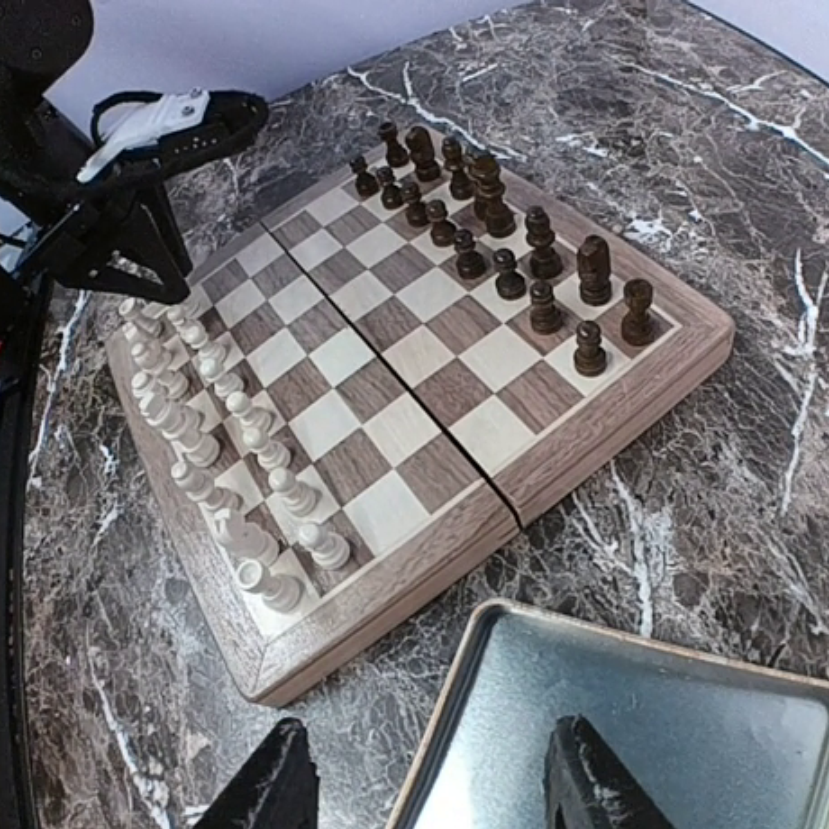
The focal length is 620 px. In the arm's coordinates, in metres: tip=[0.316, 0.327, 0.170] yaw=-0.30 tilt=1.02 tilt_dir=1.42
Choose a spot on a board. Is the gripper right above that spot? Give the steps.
Board: at (438, 422)
Spot straight below the gripper: (525, 761)
Error right in the picture ~ -0.029 m
Error up in the picture ~ 0.151 m
Picture right, in the arm's axes = (cos(yaw), sin(yaw)) = (cos(-0.30), sin(-0.30)) = (0.955, -0.296)
Picture up, in the arm's axes = (-sin(yaw), cos(yaw)) = (0.296, 0.955)
Move = error right * picture right + error up * picture up = -0.029 * (0.955, -0.296) + 0.151 * (0.296, 0.955) = (0.017, 0.153) m
Target = tip + move = (0.316, 0.327) + (0.017, 0.153) = (0.333, 0.480) m
Distance to move = sqrt(0.017**2 + 0.153**2) = 0.154 m
Lined up (within 0.02 m)? 0.154 >= 0.02, so no
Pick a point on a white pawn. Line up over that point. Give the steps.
White pawn: at (298, 496)
Spot straight below the gripper: (525, 761)
Error right in the picture ~ -0.092 m
Error up in the picture ~ 0.115 m
Picture right, in the arm's axes = (cos(yaw), sin(yaw)) = (cos(-0.30), sin(-0.30)) = (0.955, -0.296)
Picture up, in the arm's axes = (-sin(yaw), cos(yaw)) = (0.296, 0.955)
Move = error right * picture right + error up * picture up = -0.092 * (0.955, -0.296) + 0.115 * (0.296, 0.955) = (-0.054, 0.137) m
Target = tip + move = (0.316, 0.327) + (-0.054, 0.137) = (0.262, 0.464) m
Distance to move = sqrt((-0.054)**2 + 0.137**2) = 0.147 m
Lined up before moving (within 0.02 m)? 0.147 >= 0.02, so no
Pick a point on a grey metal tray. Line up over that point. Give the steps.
Grey metal tray: at (739, 748)
Spot straight below the gripper: (525, 761)
Error right in the picture ~ 0.088 m
Error up in the picture ~ -0.005 m (measured parallel to the ground, though from here the point appears above the landing spot)
Picture right, in the arm's axes = (cos(yaw), sin(yaw)) = (cos(-0.30), sin(-0.30)) = (0.955, -0.296)
Picture up, in the arm's axes = (-sin(yaw), cos(yaw)) = (0.296, 0.955)
Move = error right * picture right + error up * picture up = 0.088 * (0.955, -0.296) + (-0.005) * (0.296, 0.955) = (0.083, -0.031) m
Target = tip + move = (0.316, 0.327) + (0.083, -0.031) = (0.399, 0.296) m
Distance to move = sqrt(0.083**2 + (-0.031)**2) = 0.089 m
Lined up before moving (within 0.02 m)? 0.089 >= 0.02, so no
